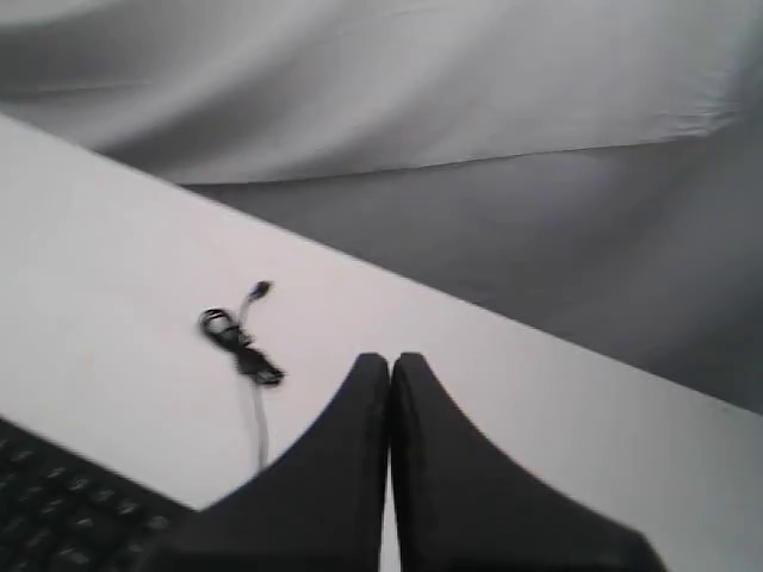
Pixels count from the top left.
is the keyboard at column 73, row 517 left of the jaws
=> yes
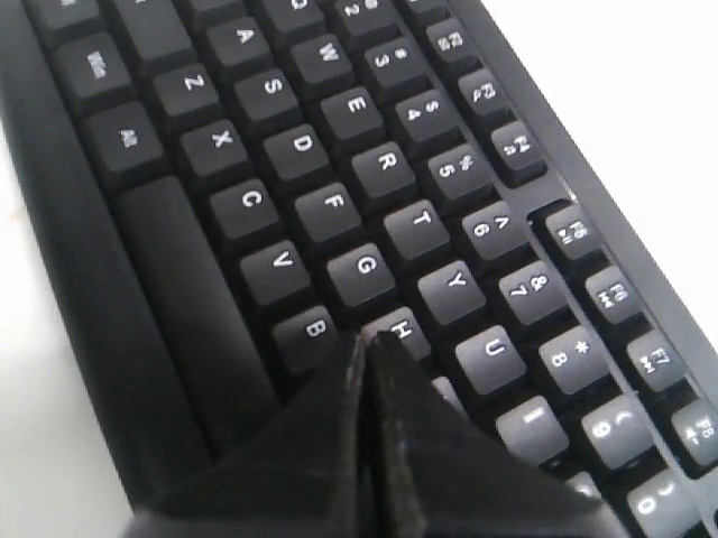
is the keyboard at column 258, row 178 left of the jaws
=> yes
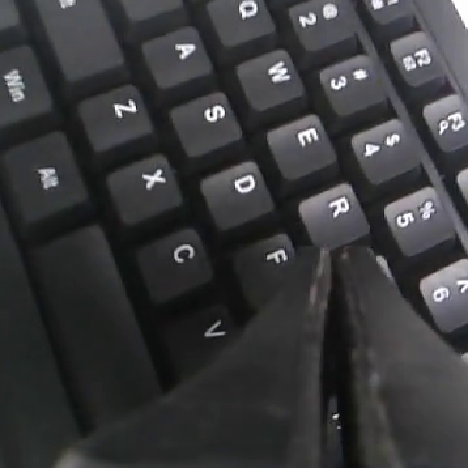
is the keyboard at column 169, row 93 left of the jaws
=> yes
